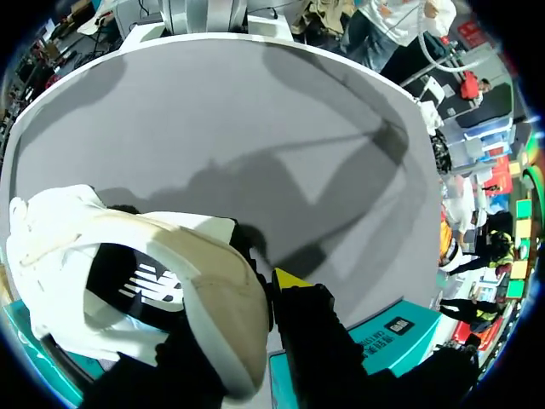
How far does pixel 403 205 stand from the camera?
0.328 metres

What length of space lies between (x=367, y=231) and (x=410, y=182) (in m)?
0.209

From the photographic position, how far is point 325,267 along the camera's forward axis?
0.872 feet

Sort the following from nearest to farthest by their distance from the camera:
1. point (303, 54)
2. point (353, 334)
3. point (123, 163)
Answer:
point (123, 163) < point (353, 334) < point (303, 54)

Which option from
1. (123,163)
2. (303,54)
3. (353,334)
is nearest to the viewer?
(123,163)

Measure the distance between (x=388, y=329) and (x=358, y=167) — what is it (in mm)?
335

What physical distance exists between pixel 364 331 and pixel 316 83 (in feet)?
1.657

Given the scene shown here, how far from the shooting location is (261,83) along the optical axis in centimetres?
26.3

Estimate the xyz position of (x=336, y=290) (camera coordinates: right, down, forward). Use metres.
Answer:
(0.123, 0.151, 0.269)

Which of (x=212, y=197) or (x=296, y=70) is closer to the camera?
(x=212, y=197)

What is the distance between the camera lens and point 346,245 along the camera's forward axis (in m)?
0.278

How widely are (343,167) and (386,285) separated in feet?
0.918

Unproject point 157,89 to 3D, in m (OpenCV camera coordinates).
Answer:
(-0.182, -0.193, 0.219)

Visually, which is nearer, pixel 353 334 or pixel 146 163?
pixel 146 163

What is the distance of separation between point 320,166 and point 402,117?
37.6cm

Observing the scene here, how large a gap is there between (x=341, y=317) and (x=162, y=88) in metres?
0.522

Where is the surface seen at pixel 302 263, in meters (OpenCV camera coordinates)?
(0.056, 0.092, 0.257)

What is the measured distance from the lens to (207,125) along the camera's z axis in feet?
0.779

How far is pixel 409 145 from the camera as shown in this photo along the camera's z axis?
0.358 m

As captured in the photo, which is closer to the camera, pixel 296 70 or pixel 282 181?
pixel 282 181

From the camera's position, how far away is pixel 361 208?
0.957 ft

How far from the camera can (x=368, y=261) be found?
11.40 inches

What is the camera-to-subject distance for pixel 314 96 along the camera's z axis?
0.287 meters
